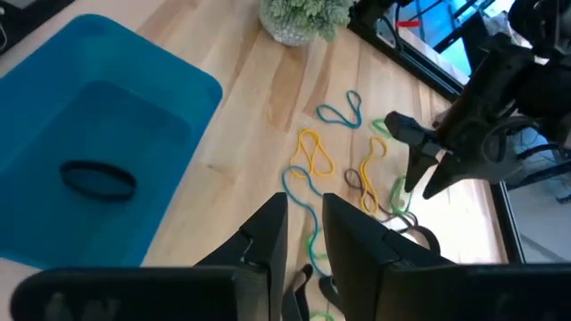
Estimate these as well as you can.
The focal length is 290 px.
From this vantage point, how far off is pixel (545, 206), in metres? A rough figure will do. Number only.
2.73
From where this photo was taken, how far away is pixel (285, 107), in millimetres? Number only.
394
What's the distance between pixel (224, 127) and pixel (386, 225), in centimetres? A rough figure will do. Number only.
25
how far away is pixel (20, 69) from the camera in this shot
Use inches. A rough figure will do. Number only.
7
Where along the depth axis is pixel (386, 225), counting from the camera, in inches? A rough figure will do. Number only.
15
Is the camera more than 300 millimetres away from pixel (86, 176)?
No.
